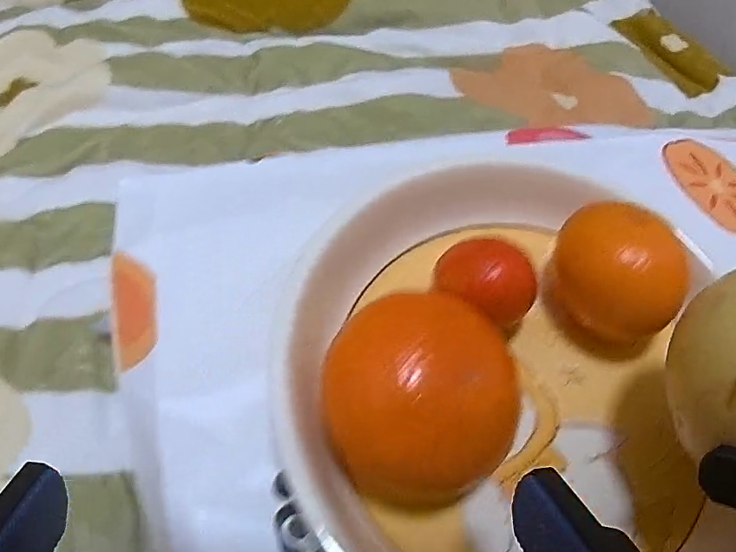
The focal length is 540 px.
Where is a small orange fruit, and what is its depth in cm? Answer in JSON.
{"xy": [418, 383], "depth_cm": 13.2}
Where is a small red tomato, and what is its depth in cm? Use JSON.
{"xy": [491, 272], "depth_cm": 17.3}
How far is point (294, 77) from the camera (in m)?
0.605
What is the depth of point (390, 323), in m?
0.141
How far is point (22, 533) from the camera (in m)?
0.084
